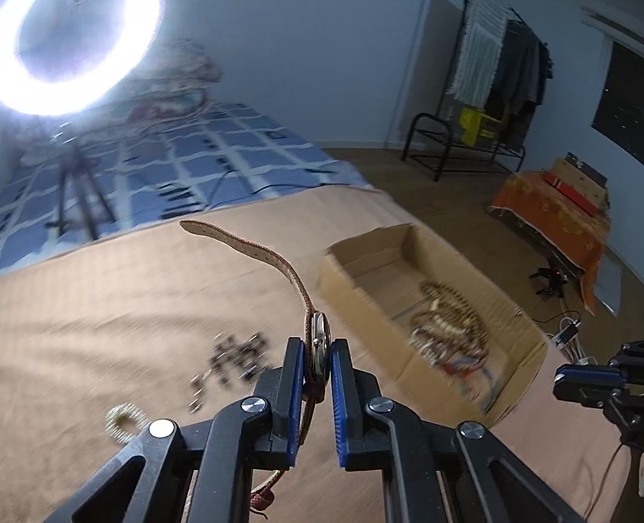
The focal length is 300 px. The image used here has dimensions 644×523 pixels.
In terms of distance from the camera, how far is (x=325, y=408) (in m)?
0.252

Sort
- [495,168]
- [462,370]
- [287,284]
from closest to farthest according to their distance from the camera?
[462,370], [287,284], [495,168]

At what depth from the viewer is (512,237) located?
1.385m

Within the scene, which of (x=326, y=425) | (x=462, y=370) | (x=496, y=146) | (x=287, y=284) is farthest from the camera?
(x=496, y=146)

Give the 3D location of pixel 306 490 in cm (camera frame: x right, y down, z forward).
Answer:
(-1.1, 18.4, 18.8)

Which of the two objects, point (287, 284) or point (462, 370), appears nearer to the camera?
point (462, 370)

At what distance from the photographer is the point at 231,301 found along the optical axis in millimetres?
331

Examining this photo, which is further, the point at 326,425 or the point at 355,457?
the point at 326,425

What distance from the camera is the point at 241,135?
0.861m

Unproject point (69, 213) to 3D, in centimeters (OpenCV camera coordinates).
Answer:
(-47.8, -9.8, 41.0)

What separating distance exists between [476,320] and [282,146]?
2.332 feet

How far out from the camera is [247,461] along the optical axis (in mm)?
61

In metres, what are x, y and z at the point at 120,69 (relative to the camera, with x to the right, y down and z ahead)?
(-0.277, -0.272, 0.278)

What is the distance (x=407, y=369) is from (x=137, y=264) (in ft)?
1.150

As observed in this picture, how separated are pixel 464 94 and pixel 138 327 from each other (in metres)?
2.094

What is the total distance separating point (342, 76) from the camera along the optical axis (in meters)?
1.562

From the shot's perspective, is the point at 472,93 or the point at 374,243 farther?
the point at 472,93

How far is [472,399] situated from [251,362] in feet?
0.786

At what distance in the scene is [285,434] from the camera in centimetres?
7.0

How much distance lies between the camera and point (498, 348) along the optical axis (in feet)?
1.088

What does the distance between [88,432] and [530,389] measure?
502mm

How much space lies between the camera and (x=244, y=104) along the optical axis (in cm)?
124.5

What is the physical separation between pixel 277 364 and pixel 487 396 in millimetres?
237
